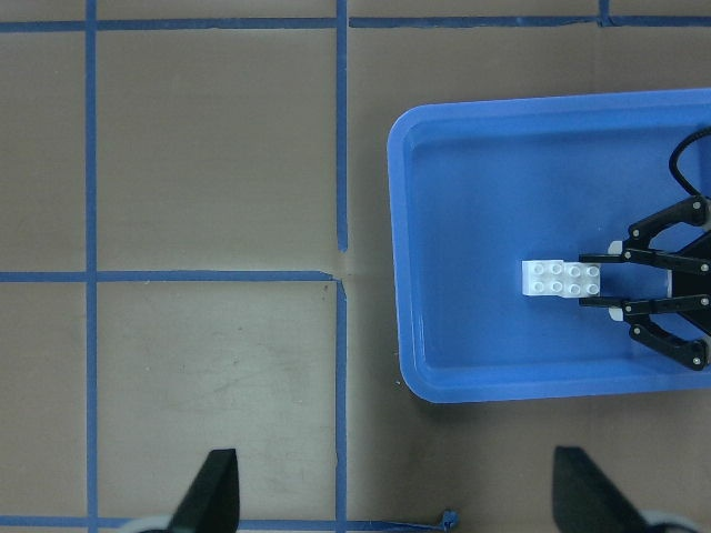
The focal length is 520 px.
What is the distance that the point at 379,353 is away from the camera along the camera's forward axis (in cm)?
49.0

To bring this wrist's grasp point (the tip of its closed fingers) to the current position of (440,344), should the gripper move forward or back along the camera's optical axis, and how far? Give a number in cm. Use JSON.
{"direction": "forward", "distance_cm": 32.7}

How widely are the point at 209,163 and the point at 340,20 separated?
7.24 inches

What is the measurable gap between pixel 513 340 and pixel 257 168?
29.3cm

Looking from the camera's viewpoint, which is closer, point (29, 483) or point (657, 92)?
point (657, 92)

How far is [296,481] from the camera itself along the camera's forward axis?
19.38 inches

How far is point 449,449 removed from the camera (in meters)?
0.490

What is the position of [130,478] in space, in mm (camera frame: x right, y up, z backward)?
(-219, -202, -495)

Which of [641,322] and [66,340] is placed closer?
[641,322]

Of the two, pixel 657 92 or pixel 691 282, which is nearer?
pixel 691 282

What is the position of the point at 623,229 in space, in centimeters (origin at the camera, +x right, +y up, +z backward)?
(25.0, 3.7, -48.4)

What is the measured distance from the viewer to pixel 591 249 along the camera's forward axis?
0.485m

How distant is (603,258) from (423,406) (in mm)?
211

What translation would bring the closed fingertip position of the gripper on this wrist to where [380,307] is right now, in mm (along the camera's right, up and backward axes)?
(9, 21, -329)

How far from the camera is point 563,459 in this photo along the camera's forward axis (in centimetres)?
13.8

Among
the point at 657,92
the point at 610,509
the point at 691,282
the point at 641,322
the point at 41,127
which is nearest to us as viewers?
the point at 610,509

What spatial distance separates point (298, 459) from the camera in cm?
49.2

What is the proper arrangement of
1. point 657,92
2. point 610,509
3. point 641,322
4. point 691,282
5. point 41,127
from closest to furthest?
point 610,509 < point 691,282 < point 641,322 < point 657,92 < point 41,127

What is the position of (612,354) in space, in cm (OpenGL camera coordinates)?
(24.0, -8.1, -48.6)

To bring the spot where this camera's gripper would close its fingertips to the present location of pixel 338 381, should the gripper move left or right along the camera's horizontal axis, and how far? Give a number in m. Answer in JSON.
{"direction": "left", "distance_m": 0.032}

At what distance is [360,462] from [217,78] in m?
0.391

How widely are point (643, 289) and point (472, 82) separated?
0.253 metres

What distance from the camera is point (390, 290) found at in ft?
1.604

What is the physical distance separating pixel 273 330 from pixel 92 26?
0.339m

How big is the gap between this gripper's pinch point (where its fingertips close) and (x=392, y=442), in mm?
348

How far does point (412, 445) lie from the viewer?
0.490 m

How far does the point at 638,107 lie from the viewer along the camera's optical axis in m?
0.452
